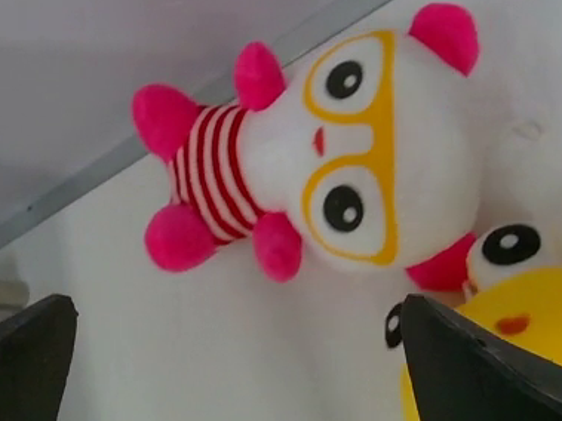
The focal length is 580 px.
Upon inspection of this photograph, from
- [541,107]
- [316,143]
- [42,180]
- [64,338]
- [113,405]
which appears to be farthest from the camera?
[42,180]

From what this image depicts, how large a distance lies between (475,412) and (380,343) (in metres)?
0.219

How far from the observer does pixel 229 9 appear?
36.1cm

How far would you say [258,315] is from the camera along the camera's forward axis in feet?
1.175

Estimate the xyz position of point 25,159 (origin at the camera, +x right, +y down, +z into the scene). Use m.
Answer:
(-0.195, -0.039, 0.435)

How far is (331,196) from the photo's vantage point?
264 mm

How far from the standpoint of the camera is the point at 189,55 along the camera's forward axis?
38.7cm

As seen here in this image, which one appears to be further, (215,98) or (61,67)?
(215,98)

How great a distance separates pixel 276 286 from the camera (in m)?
0.355

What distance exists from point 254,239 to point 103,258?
0.181 meters

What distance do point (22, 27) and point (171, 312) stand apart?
19.9 cm

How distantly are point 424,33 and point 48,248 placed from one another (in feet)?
1.113

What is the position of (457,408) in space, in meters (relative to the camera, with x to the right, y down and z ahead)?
(0.034, 0.038, 0.112)

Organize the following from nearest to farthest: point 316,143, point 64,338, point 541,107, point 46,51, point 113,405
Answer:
point 64,338
point 316,143
point 541,107
point 46,51
point 113,405

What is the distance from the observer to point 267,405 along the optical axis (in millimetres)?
344

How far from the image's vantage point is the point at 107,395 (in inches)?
15.97

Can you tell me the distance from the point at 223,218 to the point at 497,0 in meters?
0.190

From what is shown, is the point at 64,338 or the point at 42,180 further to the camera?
the point at 42,180

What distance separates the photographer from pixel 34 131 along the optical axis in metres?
0.407

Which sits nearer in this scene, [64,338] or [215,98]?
[64,338]

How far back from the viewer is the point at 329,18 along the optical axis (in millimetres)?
377

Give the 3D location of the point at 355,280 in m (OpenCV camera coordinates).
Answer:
(0.042, 0.040, 0.332)

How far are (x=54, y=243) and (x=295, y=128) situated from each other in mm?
276
